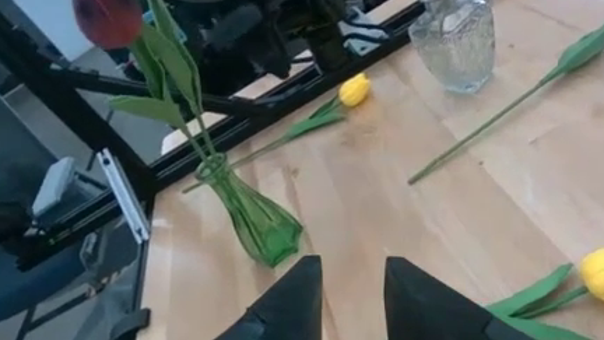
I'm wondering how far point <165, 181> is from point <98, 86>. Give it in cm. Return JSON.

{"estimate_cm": 18.2}

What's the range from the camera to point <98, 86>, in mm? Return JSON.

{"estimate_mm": 636}

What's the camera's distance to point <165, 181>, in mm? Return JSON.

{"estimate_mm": 743}

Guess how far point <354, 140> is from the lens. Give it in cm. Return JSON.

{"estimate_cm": 57.5}

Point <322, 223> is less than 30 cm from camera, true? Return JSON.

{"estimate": false}

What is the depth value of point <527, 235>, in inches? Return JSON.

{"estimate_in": 14.0}

